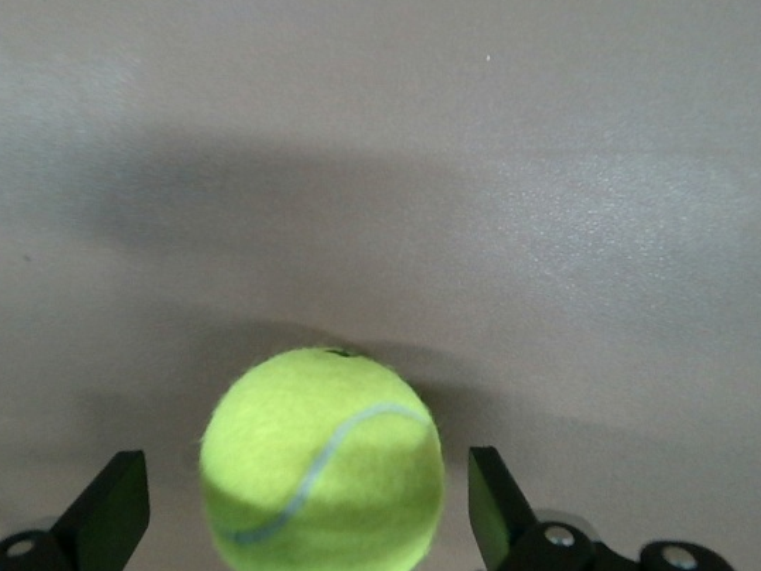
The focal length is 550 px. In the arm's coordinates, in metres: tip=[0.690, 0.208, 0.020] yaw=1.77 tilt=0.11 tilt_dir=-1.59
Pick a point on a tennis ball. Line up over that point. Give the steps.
Tennis ball: pixel (324, 472)
Spot straight below the gripper: (309, 462)
Gap right in the image ~ 0.009 m
Gap up in the image ~ 0.014 m
Image right, in the arm's axes = (cos(yaw), sin(yaw)) = (cos(1.77), sin(1.77)) = (-0.198, 0.980)
Image up, in the arm's axes = (-sin(yaw), cos(yaw)) = (-0.980, -0.198)
Move = gap right * image right + gap up * image up = 0.009 * (-0.198, 0.980) + 0.014 * (-0.980, -0.198) = (-0.016, 0.006) m
Target = tip + move = (0.690, 0.208) + (-0.016, 0.006) = (0.674, 0.214) m
Length of the move = sqrt((-0.016)**2 + 0.006**2) = 0.017 m
Lined up before the move (within 0.02 m)? 0.017 < 0.02, so yes
